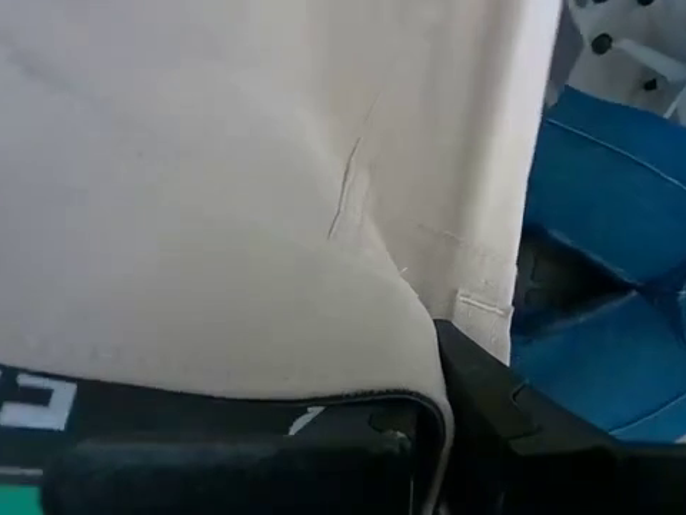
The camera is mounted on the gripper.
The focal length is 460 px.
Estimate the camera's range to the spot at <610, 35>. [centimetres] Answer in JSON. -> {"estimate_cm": 157}
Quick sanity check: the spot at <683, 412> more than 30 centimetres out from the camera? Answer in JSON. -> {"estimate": true}
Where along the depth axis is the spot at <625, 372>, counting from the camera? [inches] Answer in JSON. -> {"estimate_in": 19}
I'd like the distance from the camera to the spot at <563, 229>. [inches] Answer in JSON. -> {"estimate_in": 21}
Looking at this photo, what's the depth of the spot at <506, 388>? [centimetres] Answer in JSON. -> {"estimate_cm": 7}
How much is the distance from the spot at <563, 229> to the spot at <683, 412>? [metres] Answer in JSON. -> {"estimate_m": 0.26}
